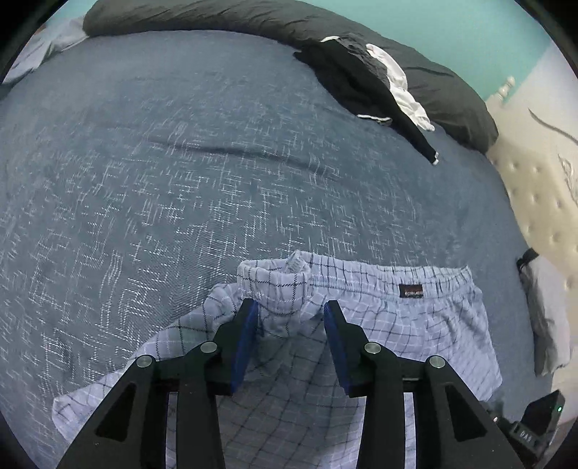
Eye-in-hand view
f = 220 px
What is the distance between the camera and the spot at (401, 92)? Answer in a sentence.
Answer: The distance from the camera to the spot at (401, 92) is 19.4 in.
What distance separates the spot at (359, 243) from the spot at (401, 92)? Answer in a sentence.
Answer: Measured in 3D, the distance from the spot at (359, 243) to the spot at (401, 92) is 24.1 in.
How far apart, point to point, are the spot at (316, 339) and the spot at (173, 166)? Answer in a sentence.
Answer: The distance separating the spot at (316, 339) and the spot at (173, 166) is roughly 6.8 in.
Depth of the spot at (177, 114) from the viewer? Answer in a sentence.
Answer: The spot at (177, 114) has a depth from the camera of 7.5 in.
Find the depth of the spot at (316, 339). Answer in a sentence.
Answer: The spot at (316, 339) appears at a camera distance of 5.3 in.
I'm wondering how far the spot at (176, 166) is from the spot at (177, 114). Answer in a sentence.
Answer: The segment joining the spot at (177, 114) and the spot at (176, 166) has a length of 3.4 in.
Where along the depth axis is the spot at (173, 166), counting from the camera? Answer in a sentence.
Answer: The camera's distance to the spot at (173, 166) comes out to 6.3 in.
Roughly how much farther back than the spot at (152, 259) is the spot at (359, 243)? Answer in a sentence.
Answer: The spot at (359, 243) sits deeper in the scene than the spot at (152, 259), by 2.8 in.
